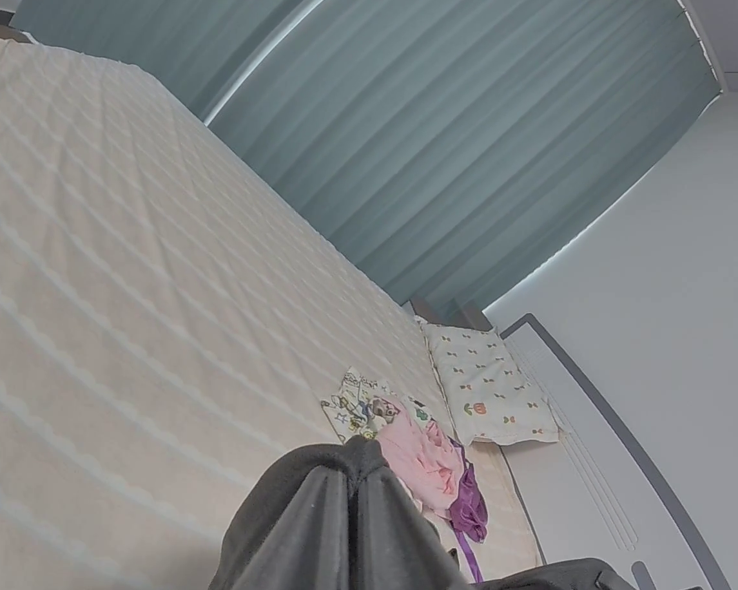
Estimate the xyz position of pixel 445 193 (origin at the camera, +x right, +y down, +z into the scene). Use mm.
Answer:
(391, -514, 1645)

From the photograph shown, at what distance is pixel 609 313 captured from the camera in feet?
4.18

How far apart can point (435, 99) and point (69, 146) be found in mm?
1463

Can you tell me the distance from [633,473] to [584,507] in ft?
0.60

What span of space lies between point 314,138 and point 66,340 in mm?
1452

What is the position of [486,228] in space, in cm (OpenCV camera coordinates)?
(63.3, -35.5, 174.3)

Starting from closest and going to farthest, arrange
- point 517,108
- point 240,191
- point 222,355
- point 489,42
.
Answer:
point 222,355 < point 240,191 < point 489,42 < point 517,108

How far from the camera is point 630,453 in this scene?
84.1cm

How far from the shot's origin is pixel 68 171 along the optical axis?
41.5 centimetres

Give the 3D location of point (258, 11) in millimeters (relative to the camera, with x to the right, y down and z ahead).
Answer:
(-489, -1300, 1196)

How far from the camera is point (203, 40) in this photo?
1.23 meters

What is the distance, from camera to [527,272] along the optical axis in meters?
1.86

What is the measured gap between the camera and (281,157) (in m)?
1.52

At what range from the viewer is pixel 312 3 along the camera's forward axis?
1.20m

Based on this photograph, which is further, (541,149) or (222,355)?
(541,149)

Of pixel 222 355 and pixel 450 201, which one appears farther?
pixel 450 201

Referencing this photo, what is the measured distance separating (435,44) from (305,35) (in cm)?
59.8

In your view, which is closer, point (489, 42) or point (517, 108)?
point (489, 42)

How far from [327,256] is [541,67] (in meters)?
1.42

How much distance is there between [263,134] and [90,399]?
150.3cm

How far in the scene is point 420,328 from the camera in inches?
60.15

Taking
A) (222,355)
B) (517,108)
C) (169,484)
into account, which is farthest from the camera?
(517,108)

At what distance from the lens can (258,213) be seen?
38.39 inches
